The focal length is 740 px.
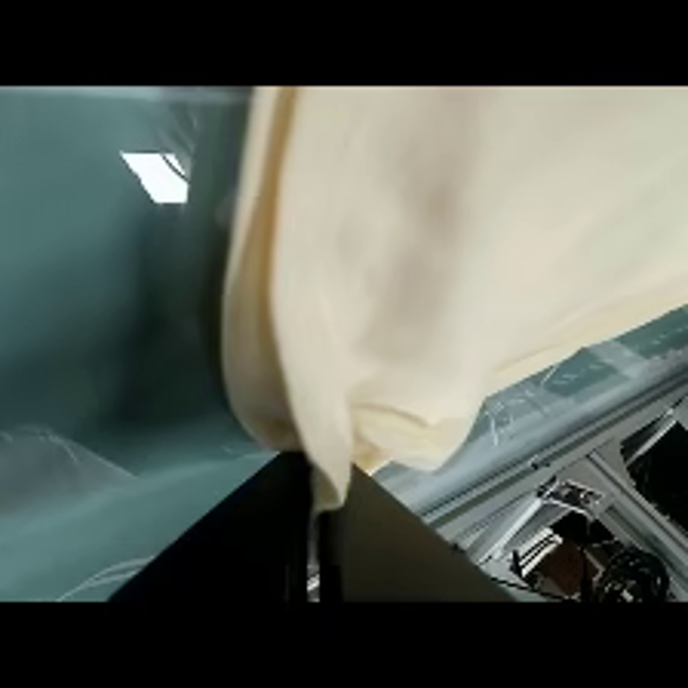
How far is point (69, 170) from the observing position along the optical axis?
3.62 inches

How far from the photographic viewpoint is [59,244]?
99 mm

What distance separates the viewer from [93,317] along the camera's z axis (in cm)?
11.2

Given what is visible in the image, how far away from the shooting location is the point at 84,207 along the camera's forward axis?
0.097 m
